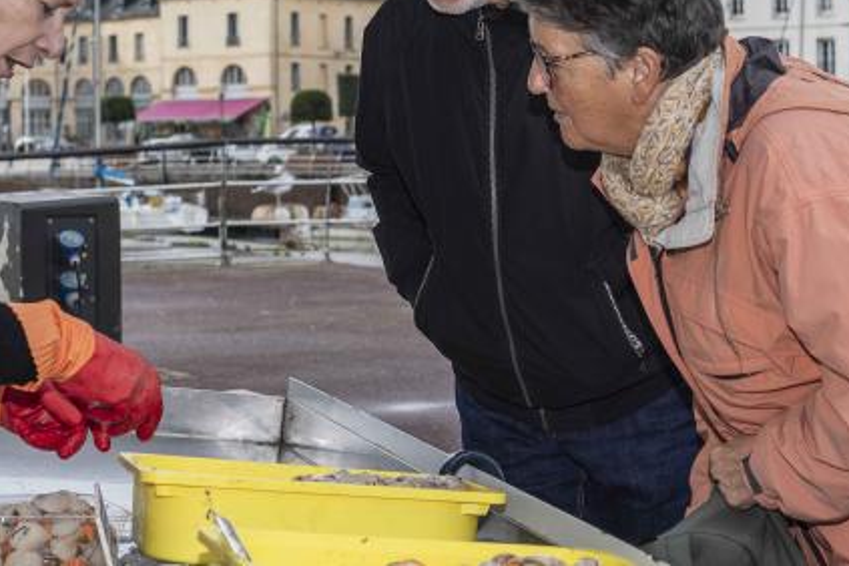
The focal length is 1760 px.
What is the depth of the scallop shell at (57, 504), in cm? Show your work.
Edges: (31, 502), (87, 503)
Physical span ≈ 8.7 cm
Span in the image = √((87 - 31)² + (503 - 502)²) = 56 px
Distance = focal length × physical span / span in the image = 1760 × 8.7 / 56 = 273.4 cm
